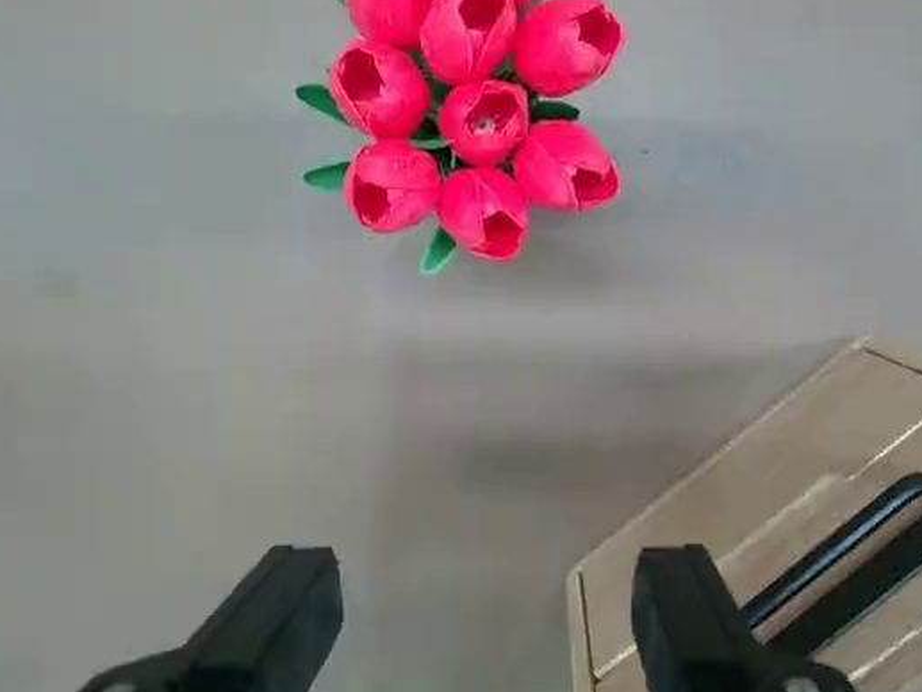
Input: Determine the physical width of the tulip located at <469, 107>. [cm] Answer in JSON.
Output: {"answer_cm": 3.3}
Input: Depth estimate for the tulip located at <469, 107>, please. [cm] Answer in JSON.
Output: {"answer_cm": 23.9}
